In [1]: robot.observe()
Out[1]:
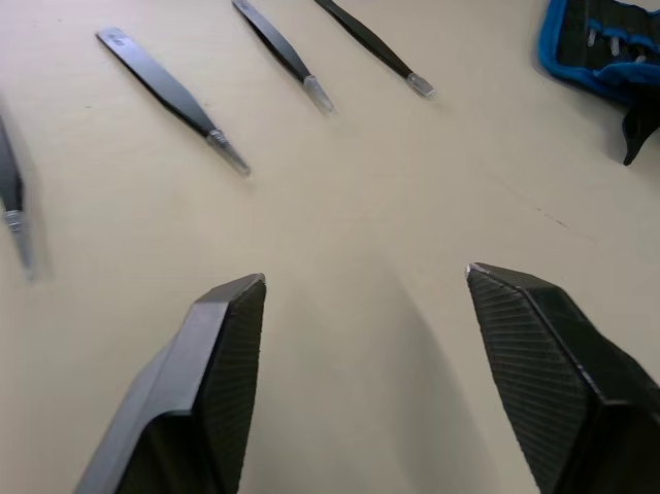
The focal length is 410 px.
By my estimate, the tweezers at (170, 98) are 5.9 inches from the camera.
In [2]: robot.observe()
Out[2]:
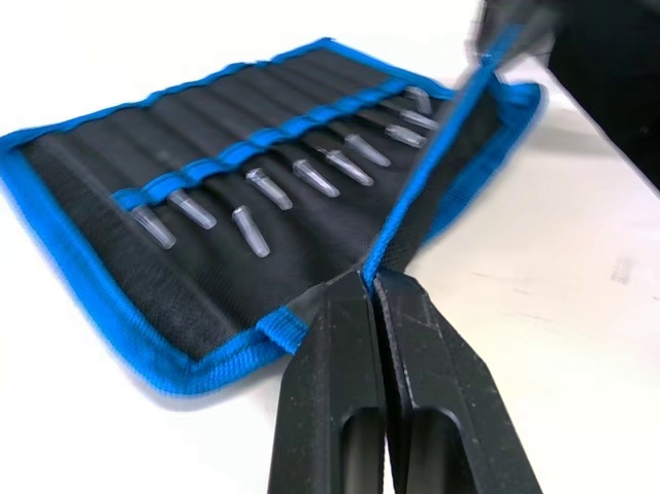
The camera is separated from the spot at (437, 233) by 6.6 inches.
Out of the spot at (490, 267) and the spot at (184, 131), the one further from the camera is the spot at (184, 131).
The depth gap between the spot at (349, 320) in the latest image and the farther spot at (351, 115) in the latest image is 5.5 inches.
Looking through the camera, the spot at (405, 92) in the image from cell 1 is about 7.4 inches away.
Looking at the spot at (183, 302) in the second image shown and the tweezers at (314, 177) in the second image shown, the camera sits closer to the spot at (183, 302) in the second image shown.
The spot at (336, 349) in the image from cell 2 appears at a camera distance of 2.6 inches.
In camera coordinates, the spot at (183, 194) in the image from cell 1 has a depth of 5.3 inches.
